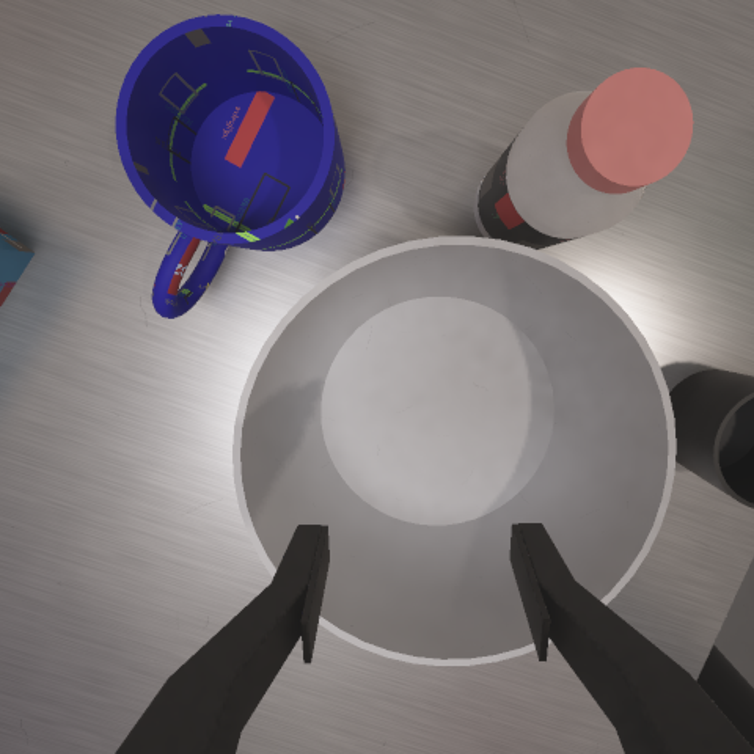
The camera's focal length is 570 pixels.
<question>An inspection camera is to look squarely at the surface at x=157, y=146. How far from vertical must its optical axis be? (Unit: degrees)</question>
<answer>89°</answer>
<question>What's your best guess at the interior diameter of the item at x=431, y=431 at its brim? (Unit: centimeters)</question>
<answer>16.2 cm</answer>
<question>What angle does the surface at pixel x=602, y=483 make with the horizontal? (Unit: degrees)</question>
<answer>79°</answer>
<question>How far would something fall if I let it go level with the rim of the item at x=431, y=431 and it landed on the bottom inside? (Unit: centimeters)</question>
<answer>8.7 cm</answer>
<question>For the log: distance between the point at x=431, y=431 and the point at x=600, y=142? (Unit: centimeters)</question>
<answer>18.0 cm</answer>
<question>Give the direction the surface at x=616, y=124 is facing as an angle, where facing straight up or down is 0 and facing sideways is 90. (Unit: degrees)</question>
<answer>0°</answer>
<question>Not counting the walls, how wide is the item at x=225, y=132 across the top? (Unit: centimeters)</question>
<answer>7.5 cm</answer>
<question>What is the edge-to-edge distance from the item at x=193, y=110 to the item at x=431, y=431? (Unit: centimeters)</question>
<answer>2.7 cm</answer>
